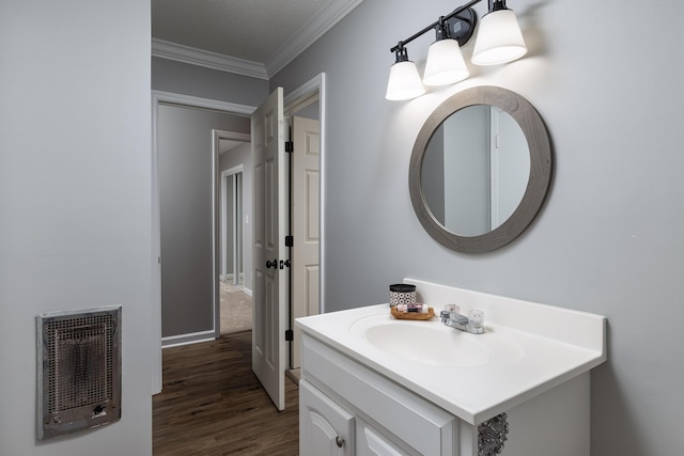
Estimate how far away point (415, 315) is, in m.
1.338
